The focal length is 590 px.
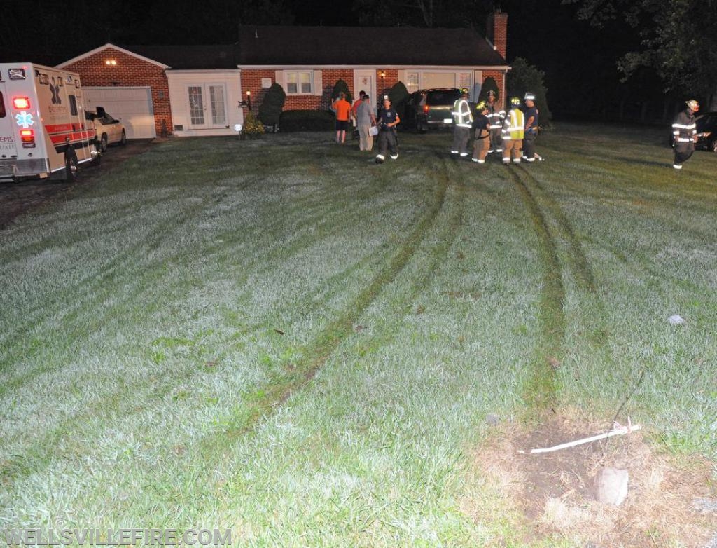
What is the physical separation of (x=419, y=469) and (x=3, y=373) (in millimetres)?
3344

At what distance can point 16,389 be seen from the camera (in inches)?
169

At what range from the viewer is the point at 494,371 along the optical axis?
14.6 feet

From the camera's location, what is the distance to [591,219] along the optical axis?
947 cm

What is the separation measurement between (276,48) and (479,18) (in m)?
25.1

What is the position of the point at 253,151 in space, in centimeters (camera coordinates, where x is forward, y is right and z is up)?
(1925, -339, 396)

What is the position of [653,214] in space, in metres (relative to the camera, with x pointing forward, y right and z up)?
(10.05, 4.99, 1.01)

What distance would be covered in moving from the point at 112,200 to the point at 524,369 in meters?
9.77

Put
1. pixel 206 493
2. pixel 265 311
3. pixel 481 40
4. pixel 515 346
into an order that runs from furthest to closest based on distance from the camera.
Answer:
pixel 481 40 → pixel 265 311 → pixel 515 346 → pixel 206 493

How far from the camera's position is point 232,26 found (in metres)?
55.5

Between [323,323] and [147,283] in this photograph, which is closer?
[323,323]

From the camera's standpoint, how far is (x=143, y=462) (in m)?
3.42

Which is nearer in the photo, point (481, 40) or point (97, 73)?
point (97, 73)

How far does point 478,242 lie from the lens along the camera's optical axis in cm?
814

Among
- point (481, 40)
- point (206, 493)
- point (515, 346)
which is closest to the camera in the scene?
point (206, 493)

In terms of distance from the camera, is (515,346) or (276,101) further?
(276,101)

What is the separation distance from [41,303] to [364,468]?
4372 millimetres

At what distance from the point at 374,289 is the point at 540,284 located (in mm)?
1790

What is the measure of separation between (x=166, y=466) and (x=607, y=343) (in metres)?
3.52

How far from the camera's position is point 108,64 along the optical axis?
2681 cm

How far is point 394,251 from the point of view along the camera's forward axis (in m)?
7.79

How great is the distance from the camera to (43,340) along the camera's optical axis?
5.17m

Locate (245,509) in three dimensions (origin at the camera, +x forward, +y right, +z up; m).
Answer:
(3.06, -0.58, -1.21)
